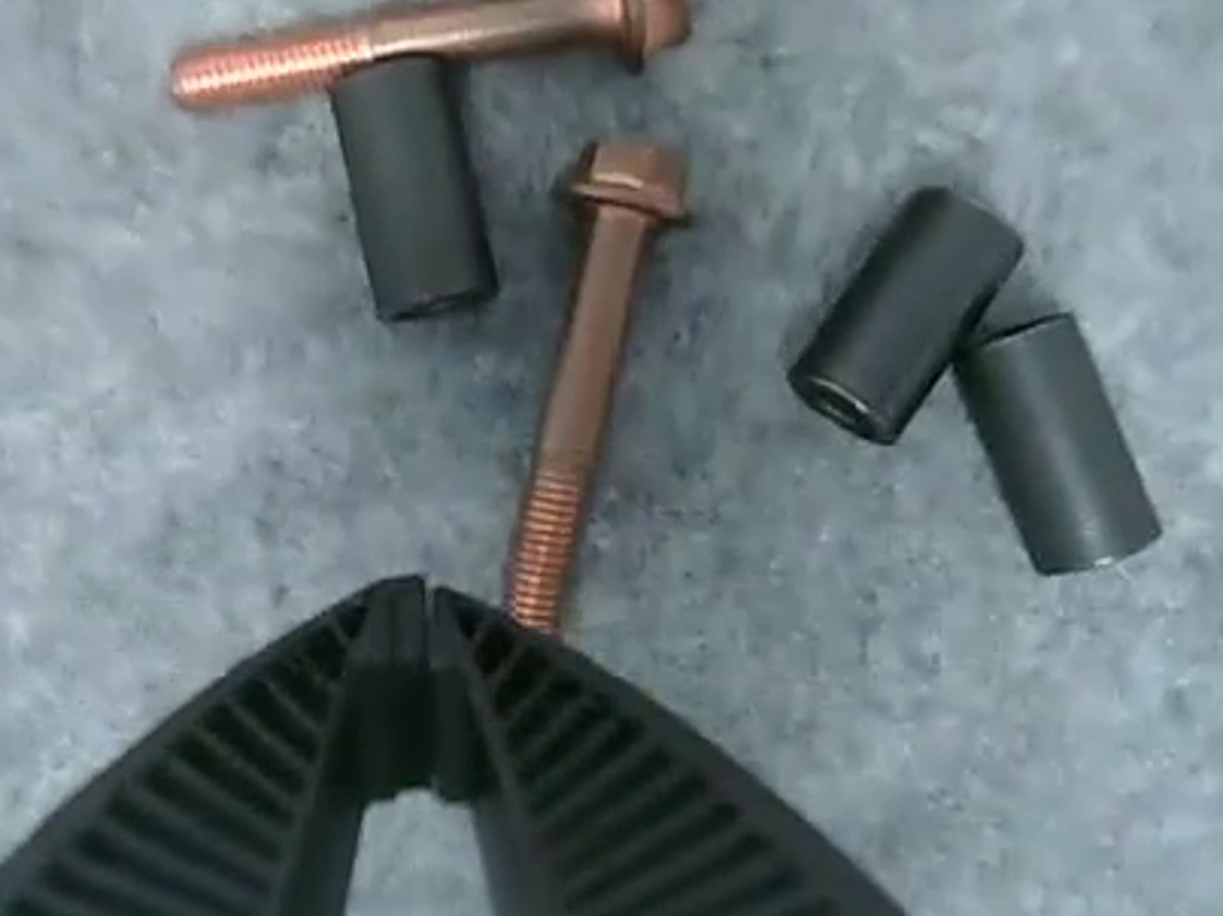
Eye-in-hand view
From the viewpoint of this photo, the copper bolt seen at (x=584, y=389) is 174 mm away.
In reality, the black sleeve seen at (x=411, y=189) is 16 mm wide.
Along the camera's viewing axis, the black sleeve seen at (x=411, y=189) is 168 mm out.
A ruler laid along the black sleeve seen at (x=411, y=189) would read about 31 mm.
